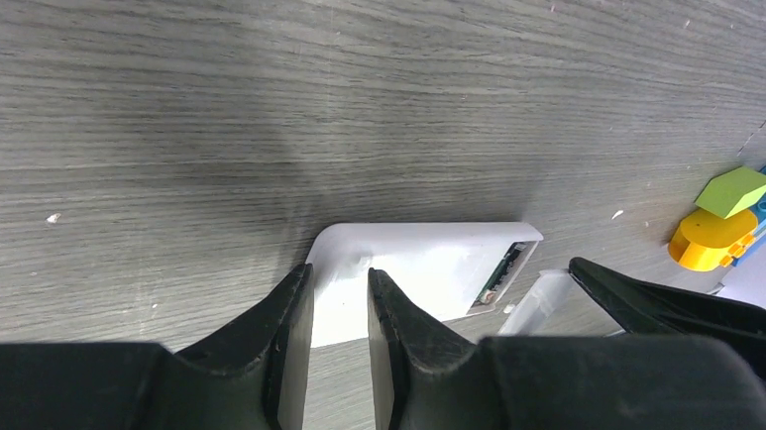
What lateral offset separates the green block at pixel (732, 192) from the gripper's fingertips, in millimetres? Right: 305 mm.
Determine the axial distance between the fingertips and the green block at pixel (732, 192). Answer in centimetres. About 14.6 cm.
